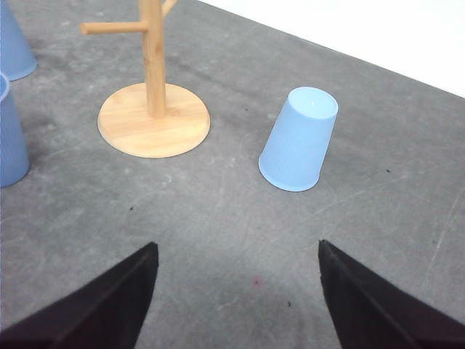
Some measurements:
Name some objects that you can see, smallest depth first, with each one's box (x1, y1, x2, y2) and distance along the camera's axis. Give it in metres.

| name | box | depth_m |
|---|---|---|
| blue plastic cup | [0, 73, 29, 188] | 0.347 |
| light blue plastic cup | [259, 87, 339, 192] | 0.381 |
| wooden mug rack | [80, 0, 210, 158] | 0.444 |
| light blue plastic cup | [0, 0, 37, 81] | 0.475 |

